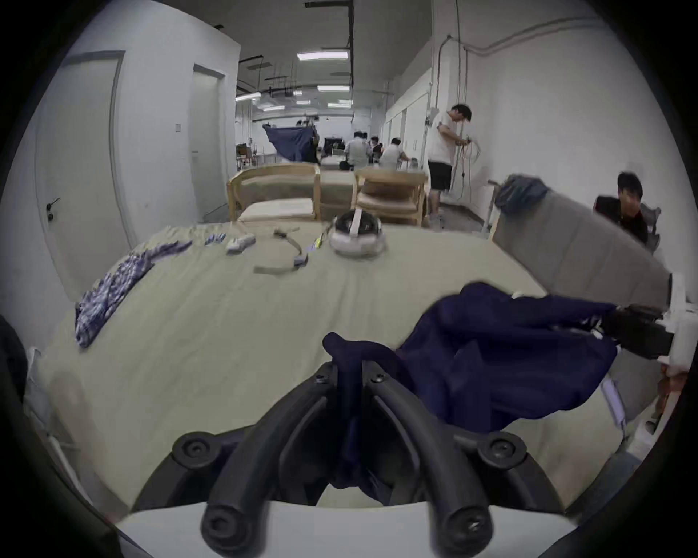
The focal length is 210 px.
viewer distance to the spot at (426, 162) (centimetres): 352
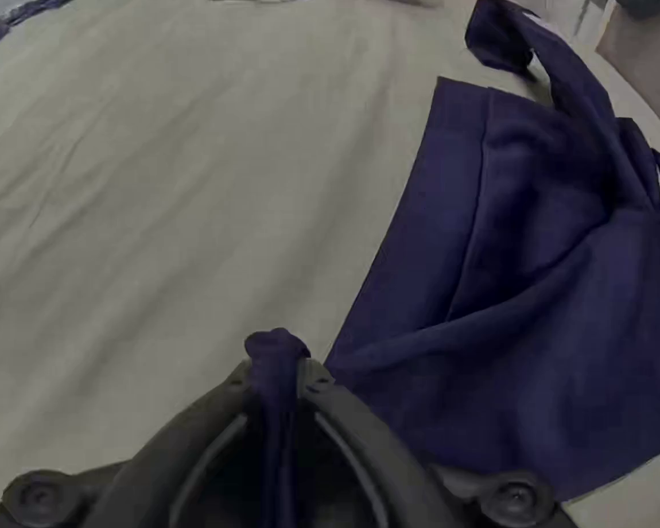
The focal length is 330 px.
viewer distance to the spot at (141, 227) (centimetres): 16
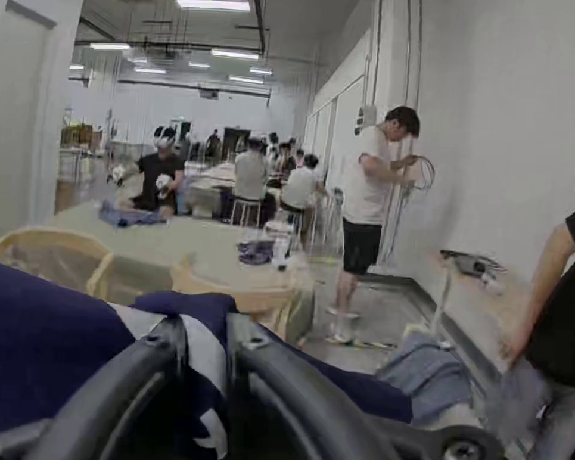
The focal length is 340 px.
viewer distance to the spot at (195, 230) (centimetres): 264
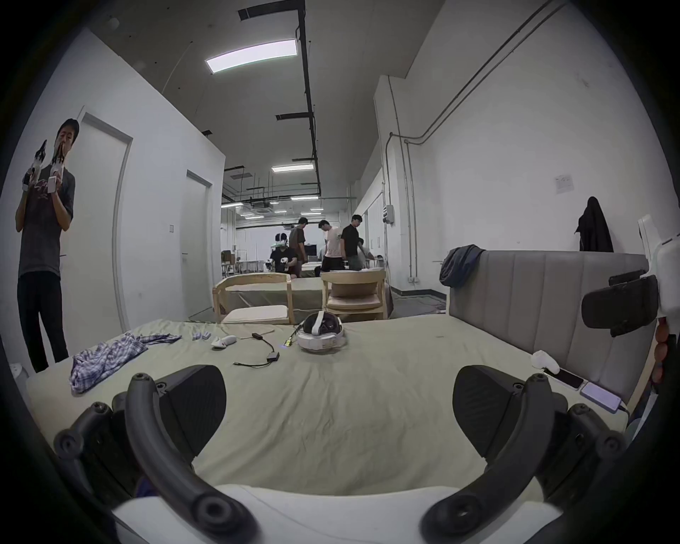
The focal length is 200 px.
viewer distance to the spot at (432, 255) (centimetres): 373
